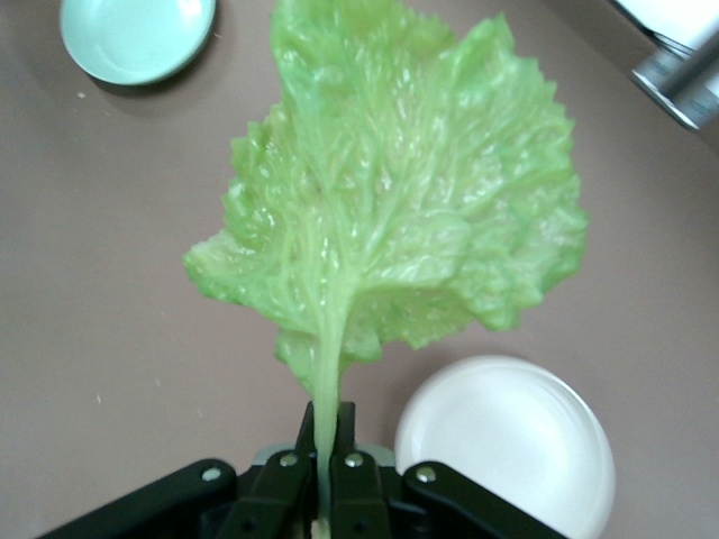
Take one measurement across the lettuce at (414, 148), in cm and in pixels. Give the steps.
Real size ≈ 11.3 cm
Edge pixels: (231, 302), (522, 58)
Size in the image = sqrt((522 - 231)^2 + (302 - 58)^2) = 380 px
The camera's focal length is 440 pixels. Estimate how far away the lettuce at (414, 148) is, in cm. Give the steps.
Depth = focal length * real size / size in the image = 440 * 11.3 / 380 = 13.1 cm
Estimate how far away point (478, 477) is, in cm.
43.7
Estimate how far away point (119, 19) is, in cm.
54.8
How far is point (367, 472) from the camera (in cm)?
11.3
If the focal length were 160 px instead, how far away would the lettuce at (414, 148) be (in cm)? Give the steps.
Depth = focal length * real size / size in the image = 160 * 11.3 / 380 = 4.8 cm
